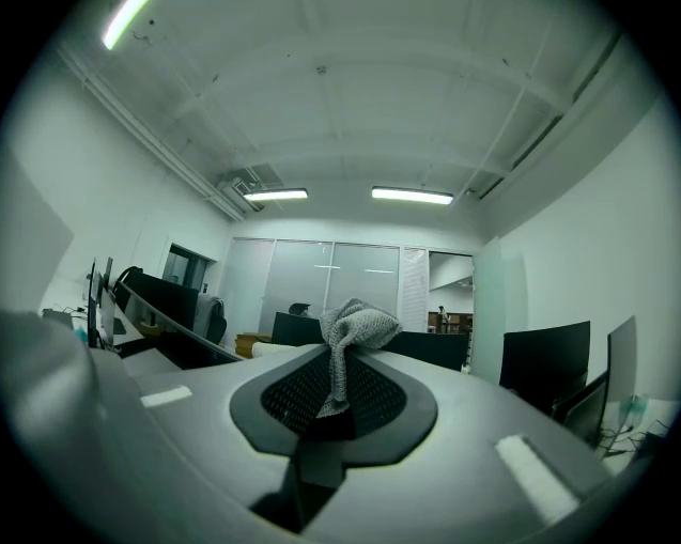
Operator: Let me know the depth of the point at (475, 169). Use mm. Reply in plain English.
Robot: In this image, the depth of the point at (475, 169) is roughly 2004 mm.
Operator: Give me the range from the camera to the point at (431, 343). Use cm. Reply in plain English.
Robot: The camera sees the point at (431, 343) at a depth of 40.5 cm.
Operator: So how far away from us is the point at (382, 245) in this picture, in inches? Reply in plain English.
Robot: The point at (382, 245) has a depth from the camera of 107.3 in.
